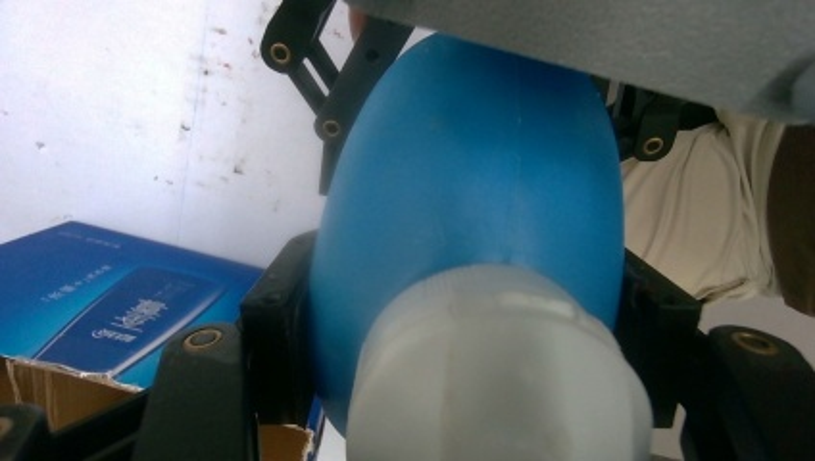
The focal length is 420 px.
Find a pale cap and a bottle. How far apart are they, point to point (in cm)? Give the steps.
Pale cap: pixel (491, 375), depth ≈ 5.1 cm
Bottle: pixel (471, 210), depth ≈ 7.0 cm
Offset across the image ≈ 2.1 cm
Depth offset = 7.0 - 5.1 = 1.9 cm
Straight-line distance = sqrt(offset across the image^2 + depth offset^2) = sqrt(2.1^2 + 1.9^2) = 2.8 cm
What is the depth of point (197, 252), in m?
0.359
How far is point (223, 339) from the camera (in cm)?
7.1
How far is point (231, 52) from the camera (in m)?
0.313
